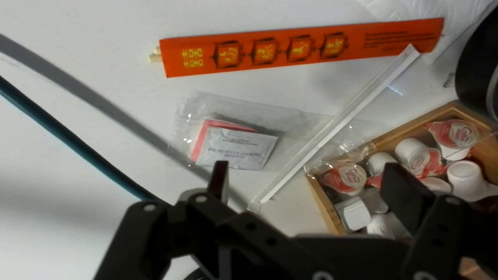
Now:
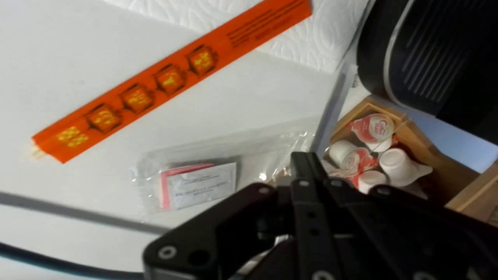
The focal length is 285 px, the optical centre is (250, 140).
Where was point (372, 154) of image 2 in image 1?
[442, 160]
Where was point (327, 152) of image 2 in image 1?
[392, 147]
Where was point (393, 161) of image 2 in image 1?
[464, 173]
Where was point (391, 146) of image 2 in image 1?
[465, 158]
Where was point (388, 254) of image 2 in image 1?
on the gripper
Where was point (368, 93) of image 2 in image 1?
[455, 97]
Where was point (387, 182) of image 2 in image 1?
[451, 193]
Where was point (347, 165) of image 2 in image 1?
[415, 163]
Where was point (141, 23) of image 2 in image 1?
out of view
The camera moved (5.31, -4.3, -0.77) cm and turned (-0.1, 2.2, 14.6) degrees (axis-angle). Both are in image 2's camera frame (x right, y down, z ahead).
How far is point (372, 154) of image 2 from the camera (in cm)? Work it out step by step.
Match in image 1: (442, 160)
Lens distortion: small
With the camera's turn undone = (442, 160) rotated by (0.1, -2.2, -14.6) degrees = (425, 113)
Parallax in x = 425 - 372 = 53 px
Pixels from centre = 425 - 250 = 175 px
Depth = (focal length · move right - pixels from centre · move ahead) / parallax = (285 · 5.31 - 175 · (-0.77)) / 53 = (1513.35 - (-134.75)) / 53 = 1648.1 / 53 = 31.1 cm
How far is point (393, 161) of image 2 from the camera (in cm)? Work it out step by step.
Match in image 1: (464, 173)
Lens distortion: small
With the camera's turn undone = (464, 173) rotated by (0.1, -2.2, -14.6) degrees = (449, 119)
Parallax in x = 449 - 393 = 56 px
Pixels from centre = 449 - 250 = 199 px
Depth = (focal length · move right - pixels from centre · move ahead) / parallax = (285 · 5.31 - 199 · (-0.77)) / 56 = (1513.35 - (-153.23)) / 56 = 1666.58 / 56 = 29.8 cm
